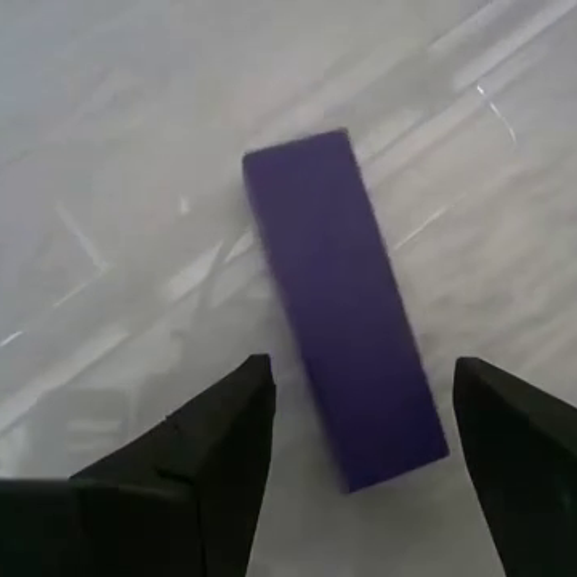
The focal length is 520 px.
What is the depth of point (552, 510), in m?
0.07
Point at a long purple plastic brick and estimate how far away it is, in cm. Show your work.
Location: (343, 313)
Edges: (290, 141), (397, 475)
Span in pixels = sqrt((397 - 290)^2 + (475 - 141)^2) = 351 px
Real span: about 7.7 cm
Depth = focal length * real span / span in pixels = 520 * 7.7 / 351 = 11.4 cm
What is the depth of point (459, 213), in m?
0.14
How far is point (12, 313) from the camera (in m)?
0.12
